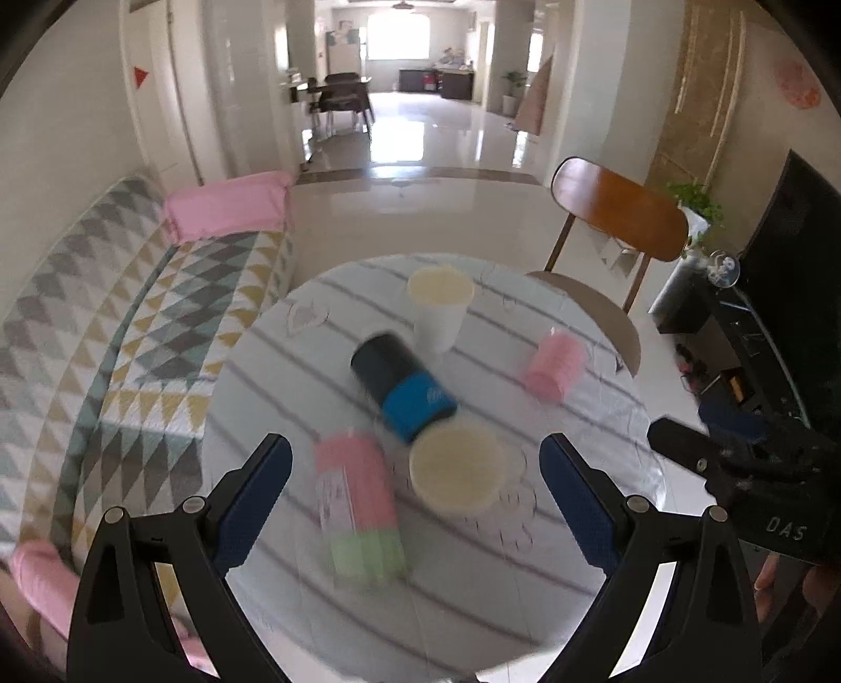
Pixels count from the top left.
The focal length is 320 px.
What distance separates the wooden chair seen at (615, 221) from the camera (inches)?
29.3 in
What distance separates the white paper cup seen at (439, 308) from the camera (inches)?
13.0 in
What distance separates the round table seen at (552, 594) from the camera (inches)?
8.7 in
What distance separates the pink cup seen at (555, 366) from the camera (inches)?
12.8 in
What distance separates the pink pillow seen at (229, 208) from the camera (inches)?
43.8 in
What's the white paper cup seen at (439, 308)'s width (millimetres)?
64 mm
